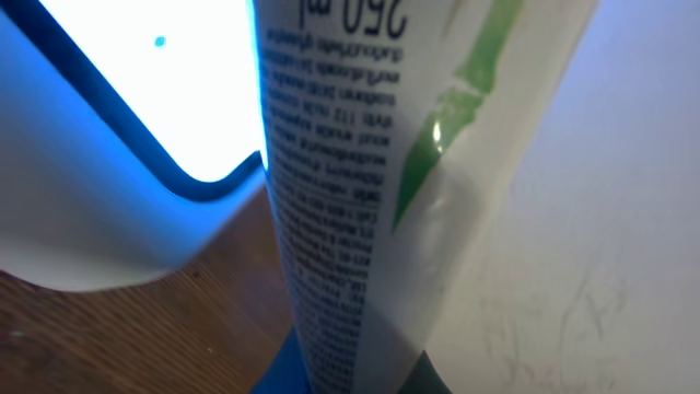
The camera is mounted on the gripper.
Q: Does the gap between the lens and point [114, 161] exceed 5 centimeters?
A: Yes.
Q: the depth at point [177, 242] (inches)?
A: Roughly 3.8 inches.
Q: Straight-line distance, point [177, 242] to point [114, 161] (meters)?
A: Roughly 0.027 meters.
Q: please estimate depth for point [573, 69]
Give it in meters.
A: Roughly 0.158 meters.
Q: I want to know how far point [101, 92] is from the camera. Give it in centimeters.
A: Roughly 7.7 centimeters.
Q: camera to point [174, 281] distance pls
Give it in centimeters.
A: Roughly 16.5 centimeters.
